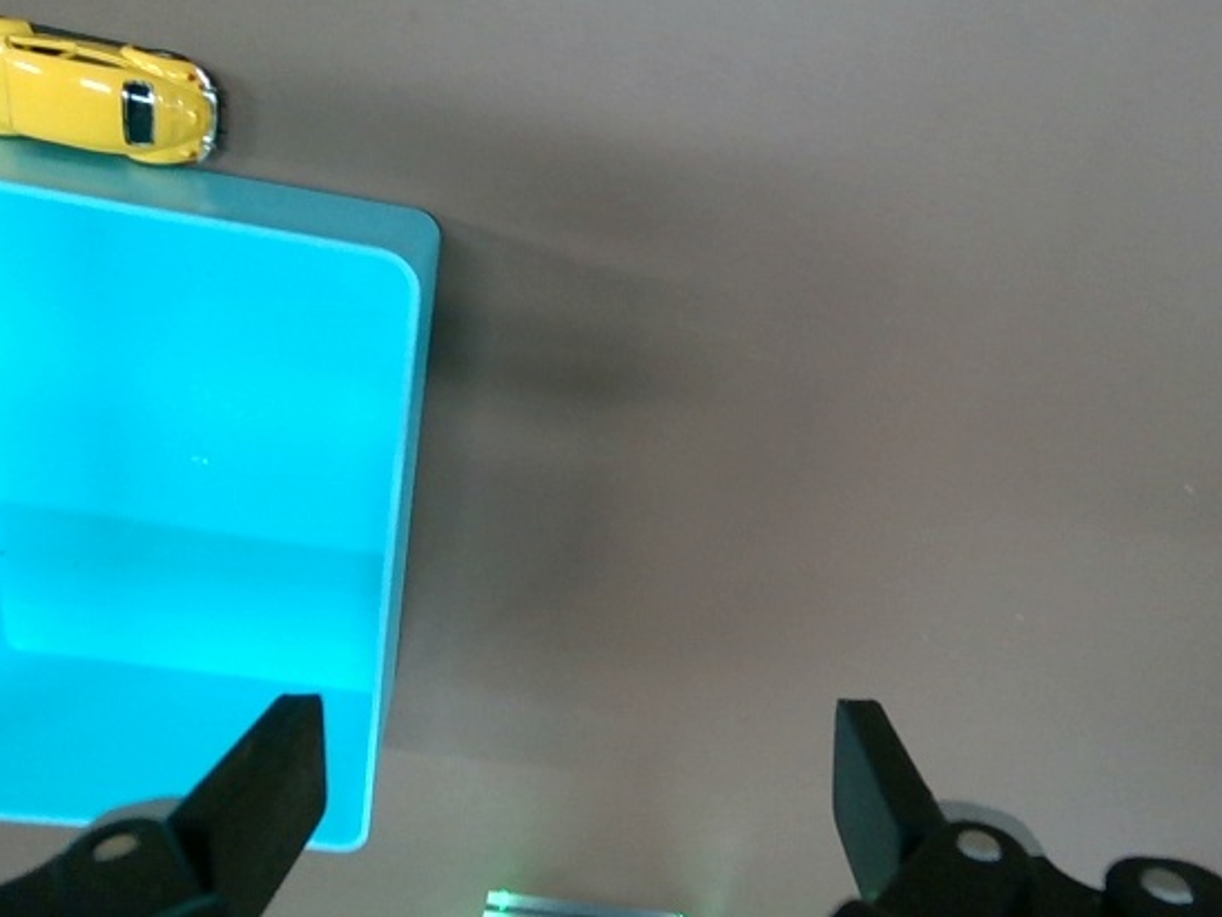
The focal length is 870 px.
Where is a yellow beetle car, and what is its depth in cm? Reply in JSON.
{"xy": [18, 79], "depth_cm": 34.3}
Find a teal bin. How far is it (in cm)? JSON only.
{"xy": [172, 360], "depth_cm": 42.9}
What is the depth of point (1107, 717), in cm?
56.3
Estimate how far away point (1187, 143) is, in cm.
40.5
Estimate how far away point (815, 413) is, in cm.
45.8
